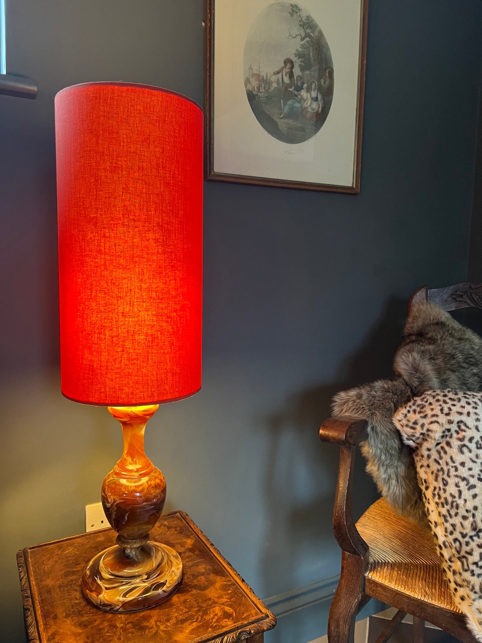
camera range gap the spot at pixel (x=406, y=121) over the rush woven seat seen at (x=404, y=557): 34 centimetres
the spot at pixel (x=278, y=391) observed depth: 119 centimetres
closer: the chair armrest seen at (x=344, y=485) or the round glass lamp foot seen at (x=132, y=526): the round glass lamp foot
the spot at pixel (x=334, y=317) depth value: 125 centimetres
